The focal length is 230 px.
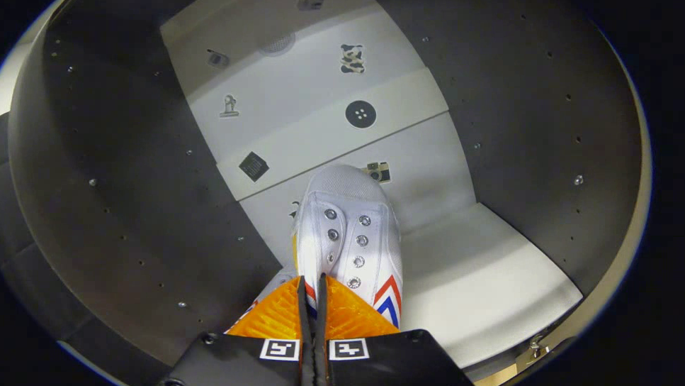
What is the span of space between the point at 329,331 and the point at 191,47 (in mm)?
463

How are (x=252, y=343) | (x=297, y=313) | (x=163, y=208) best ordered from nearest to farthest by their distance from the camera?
(x=252, y=343)
(x=297, y=313)
(x=163, y=208)

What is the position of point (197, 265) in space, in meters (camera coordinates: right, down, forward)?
(-0.150, 0.090, 0.201)

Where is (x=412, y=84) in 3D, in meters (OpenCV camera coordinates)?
(0.098, -0.163, 0.271)

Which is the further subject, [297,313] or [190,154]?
[190,154]

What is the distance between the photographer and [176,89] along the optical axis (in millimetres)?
267

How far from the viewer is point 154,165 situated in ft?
0.635

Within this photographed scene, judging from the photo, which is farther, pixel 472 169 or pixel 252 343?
pixel 472 169

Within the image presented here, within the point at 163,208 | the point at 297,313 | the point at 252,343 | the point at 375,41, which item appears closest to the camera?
the point at 252,343

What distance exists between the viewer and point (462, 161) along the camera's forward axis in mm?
304

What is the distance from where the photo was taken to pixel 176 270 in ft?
0.557

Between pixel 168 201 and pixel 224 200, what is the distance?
0.099m

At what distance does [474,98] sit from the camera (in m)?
0.203

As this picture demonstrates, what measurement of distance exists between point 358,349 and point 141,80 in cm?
39.1

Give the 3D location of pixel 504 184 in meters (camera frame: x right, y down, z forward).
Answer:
(0.194, -0.008, 0.227)

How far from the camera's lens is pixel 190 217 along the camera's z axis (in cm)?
22.1

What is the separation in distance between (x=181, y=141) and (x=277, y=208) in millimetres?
178

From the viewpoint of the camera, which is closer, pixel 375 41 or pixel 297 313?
pixel 297 313

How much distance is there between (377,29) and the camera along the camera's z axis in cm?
24.6

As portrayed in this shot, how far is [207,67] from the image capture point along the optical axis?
0.269 metres

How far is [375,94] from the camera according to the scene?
0.911ft

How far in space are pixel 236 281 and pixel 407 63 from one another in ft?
1.285

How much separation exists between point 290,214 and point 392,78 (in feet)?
0.860
